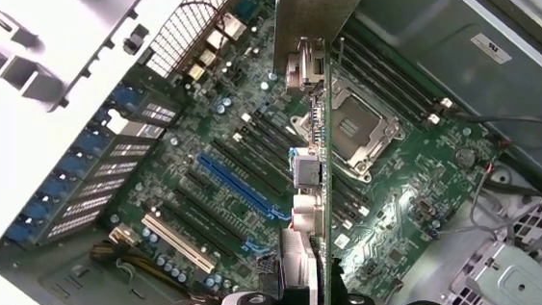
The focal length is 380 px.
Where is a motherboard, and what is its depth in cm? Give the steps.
Location: (206, 203)
Endpoints: (183, 285), (371, 44)
Apparent size = sqrt((371 - 183)^2 + (285 - 44)^2) = 306 px
Physical size: about 31.0 cm
Distance = focal length * physical size / apparent size = 380 * 31.0 / 306 = 38.5 cm
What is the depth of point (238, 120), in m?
0.384
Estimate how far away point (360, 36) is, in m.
0.381
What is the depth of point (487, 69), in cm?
30.5
